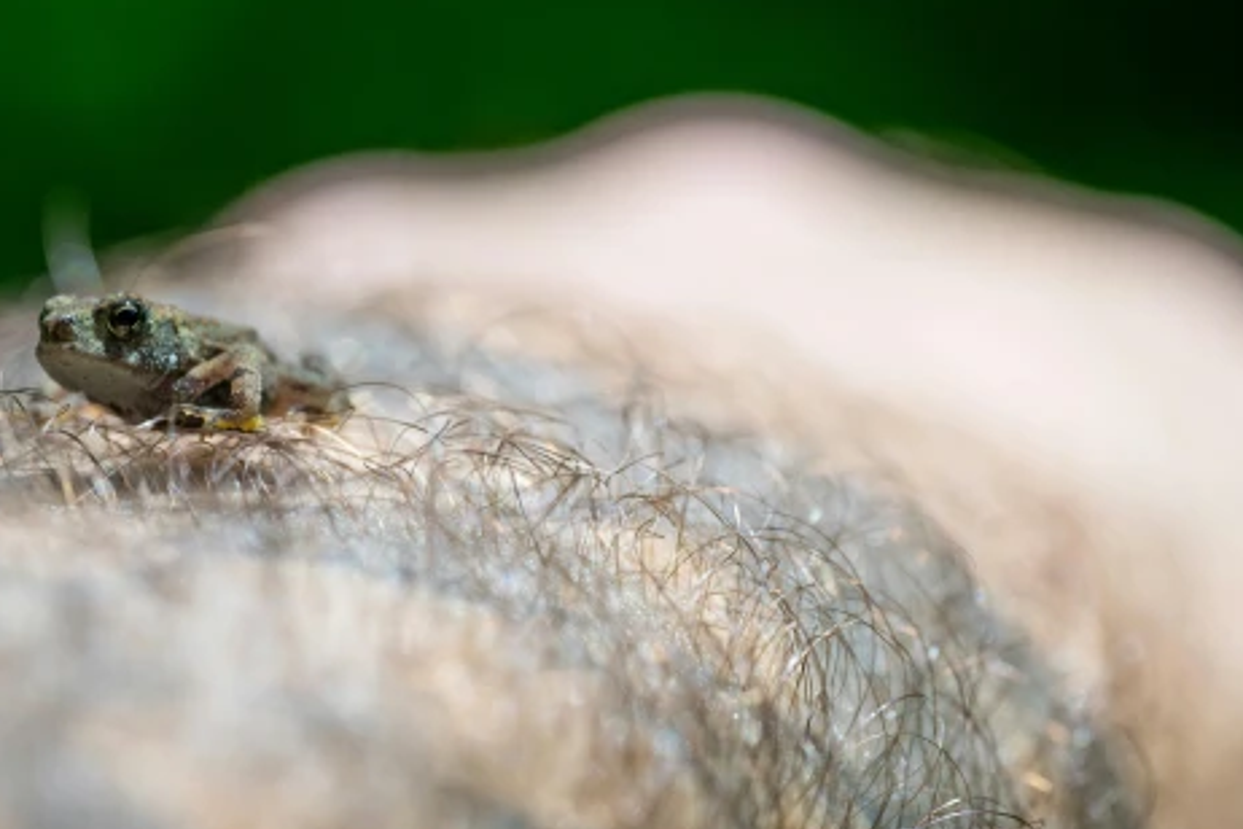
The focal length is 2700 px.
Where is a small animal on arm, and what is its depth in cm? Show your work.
Location: (176, 364)
Edge pixels: (41, 335), (348, 405)
Size in pixels = √((348 − 41)² + (405 − 335)²) = 315 px
True size ≈ 1.3 cm
Depth = focal length × true size ÷ size in pixels = 2700 × 1.3 ÷ 315 = 11.1 cm
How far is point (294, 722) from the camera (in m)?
0.082
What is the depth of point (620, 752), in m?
0.087
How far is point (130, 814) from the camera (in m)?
0.079
